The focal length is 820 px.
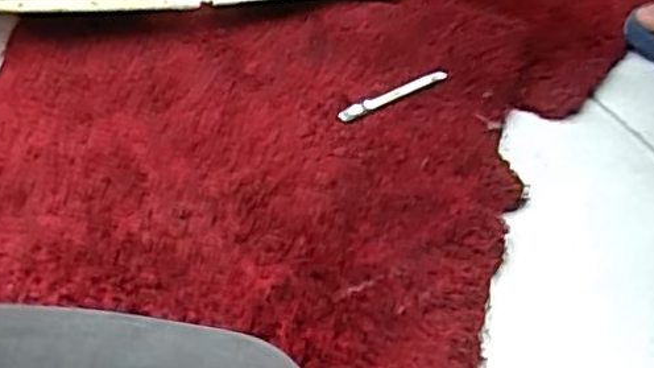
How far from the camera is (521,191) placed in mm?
739

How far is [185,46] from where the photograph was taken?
0.915 metres

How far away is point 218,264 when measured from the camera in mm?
670

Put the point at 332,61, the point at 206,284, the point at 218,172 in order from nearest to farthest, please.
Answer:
1. the point at 206,284
2. the point at 218,172
3. the point at 332,61

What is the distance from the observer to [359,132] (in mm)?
787

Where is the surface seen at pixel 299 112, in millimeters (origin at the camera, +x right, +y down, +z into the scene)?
(-27, -71, 815)

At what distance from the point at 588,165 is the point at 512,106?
105 mm

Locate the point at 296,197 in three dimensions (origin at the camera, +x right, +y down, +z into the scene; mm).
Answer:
(-27, 12, 726)

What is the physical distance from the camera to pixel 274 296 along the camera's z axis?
0.633 m

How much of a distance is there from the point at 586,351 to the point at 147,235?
1.182 ft

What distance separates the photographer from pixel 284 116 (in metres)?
0.815

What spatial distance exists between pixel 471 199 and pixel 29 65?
518 millimetres

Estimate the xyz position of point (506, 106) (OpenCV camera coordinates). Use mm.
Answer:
(181, -78, 830)

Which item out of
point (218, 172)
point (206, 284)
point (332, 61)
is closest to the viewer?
point (206, 284)

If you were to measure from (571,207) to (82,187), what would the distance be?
0.436 metres

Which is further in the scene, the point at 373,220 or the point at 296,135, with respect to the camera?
the point at 296,135

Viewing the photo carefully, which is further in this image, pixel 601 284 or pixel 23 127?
pixel 23 127

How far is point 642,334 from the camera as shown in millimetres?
615

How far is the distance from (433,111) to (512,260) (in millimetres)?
188

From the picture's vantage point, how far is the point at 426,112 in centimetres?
80.3

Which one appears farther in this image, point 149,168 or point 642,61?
point 642,61

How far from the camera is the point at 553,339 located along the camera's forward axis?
0.625m

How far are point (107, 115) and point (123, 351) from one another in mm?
458
